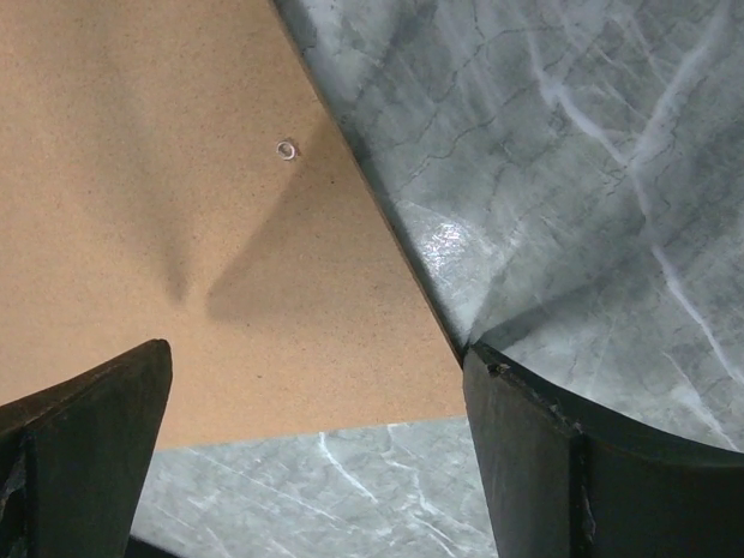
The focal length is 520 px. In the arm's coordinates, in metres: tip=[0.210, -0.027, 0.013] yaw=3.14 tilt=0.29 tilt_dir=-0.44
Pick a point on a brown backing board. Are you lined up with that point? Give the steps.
Brown backing board: pixel (70, 215)
Spot straight below the gripper: (323, 330)
Error right in the image ≈ -0.074 m
Error up in the image ≈ 0.030 m
Image right, in the arm's axes = (cos(yaw), sin(yaw)) = (cos(3.14), sin(3.14)) = (-1.000, 0.002)
Image up, in the arm's axes = (-sin(yaw), cos(yaw)) = (-0.002, -1.000)
Move = error right × image right + error up × image up = -0.074 × (-1.000, 0.002) + 0.030 × (-0.002, -1.000) = (0.074, -0.030) m
New position = tip + move = (0.210, -0.027) + (0.074, -0.030) = (0.284, -0.057) m
Distance to move = √(0.074² + (-0.030)²) = 0.080 m
Lined up (within 0.02 m)? 0.080 ≥ 0.02, so no
